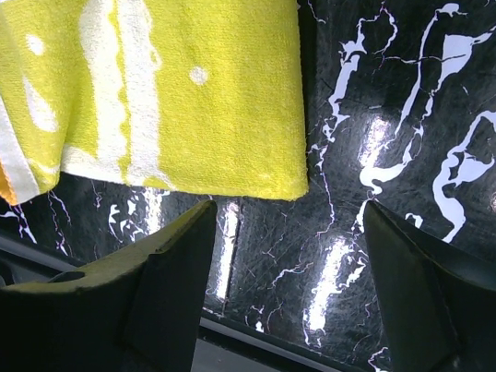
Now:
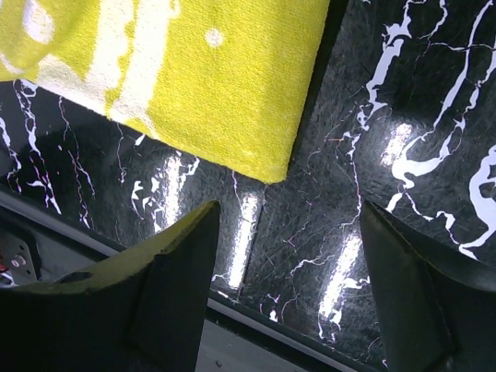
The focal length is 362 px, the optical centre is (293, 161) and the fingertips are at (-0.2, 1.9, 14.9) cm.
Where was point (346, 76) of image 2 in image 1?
[309, 92]
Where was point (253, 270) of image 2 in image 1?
[236, 284]
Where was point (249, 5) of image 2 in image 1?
[221, 32]
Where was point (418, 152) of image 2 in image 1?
[382, 160]
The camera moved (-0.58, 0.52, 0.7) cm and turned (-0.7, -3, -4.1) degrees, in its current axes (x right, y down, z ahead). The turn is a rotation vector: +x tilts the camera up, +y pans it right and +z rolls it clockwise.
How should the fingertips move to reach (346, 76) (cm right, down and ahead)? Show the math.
Match in image 1: (309, 92)
Lens distortion: small, but the shift is too small to rely on once the turn is undone
Depth ≈ 18.5 cm
Right of the camera = (x - centre x) × depth / focal length = (346 - 293) × 18.5 / 362 = 2.7 cm
Down from the camera = (y - centre y) × depth / focal length = (76 - 161) × 18.5 / 362 = -4.3 cm
From the fingertips = (right, down, depth) - fingertips = (2.7, -4.3, 18.5) - (-0.2, 1.9, 14.9) = (2.9, -6.2, 3.6) cm
Between the fingers? no
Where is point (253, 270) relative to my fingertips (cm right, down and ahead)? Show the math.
Match in image 1: (236, 284)
Lens distortion: small
Without the rotation = (236, 284) rotated by (0.7, 3, 4.1) degrees = (247, 275)
Disparity in x = 247 - 253 = -6 px, too small to triangulate
Depth ≈ 28.1 cm
Right of the camera = (x - centre x) × depth / focal length = (253 - 293) × 28.1 / 362 = -3.1 cm
Down from the camera = (y - centre y) × depth / focal length = (270 - 161) × 28.1 / 362 = 8.5 cm
From the fingertips = (right, down, depth) - fingertips = (-3.1, 8.5, 28.1) - (-0.2, 1.9, 14.9) = (-2.9, 6.6, 13.2) cm
Between the fingers? no
